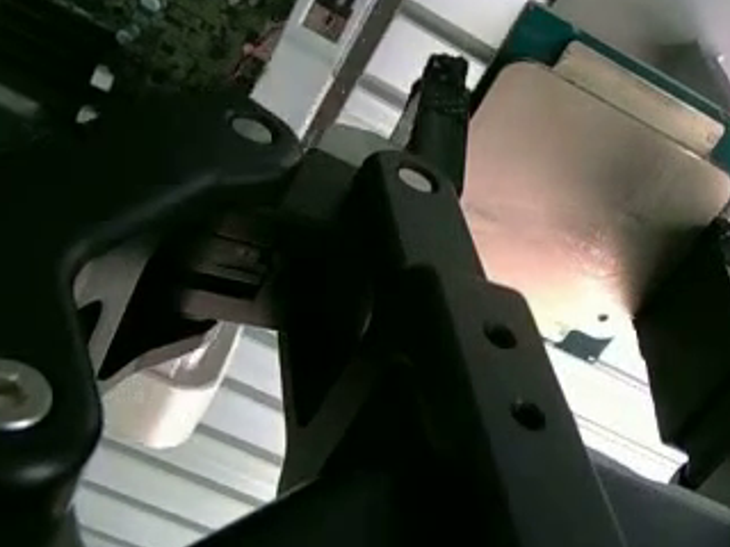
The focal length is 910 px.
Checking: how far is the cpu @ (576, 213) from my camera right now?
approximately 140 millimetres
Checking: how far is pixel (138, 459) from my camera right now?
approximately 569 millimetres
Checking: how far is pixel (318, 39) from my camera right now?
approximately 236 millimetres
